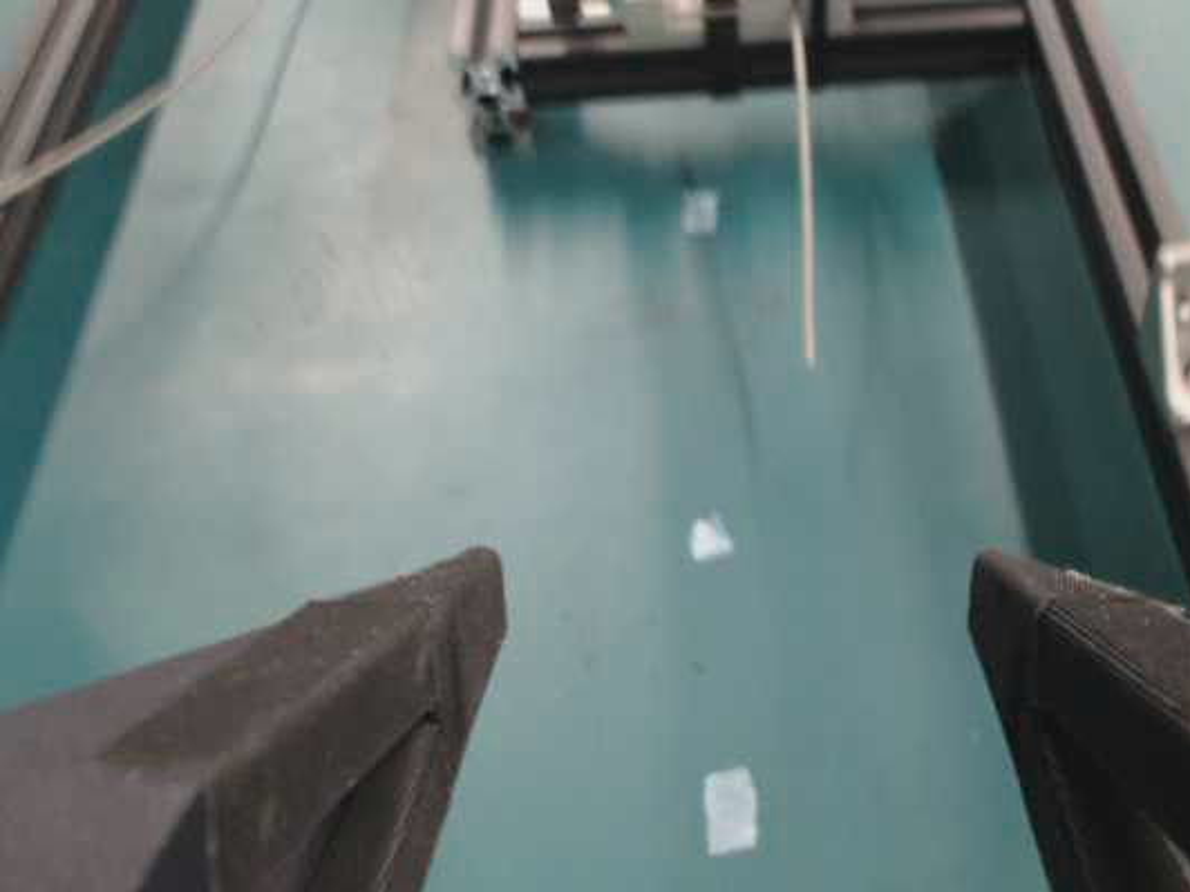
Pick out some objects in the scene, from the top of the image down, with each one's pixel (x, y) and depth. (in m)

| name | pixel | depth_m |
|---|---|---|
| white cable tie | [65, 155] | 0.410 |
| white tape piece | [701, 206] | 0.415 |
| white tape piece | [710, 539] | 0.336 |
| white tape piece | [730, 794] | 0.293 |

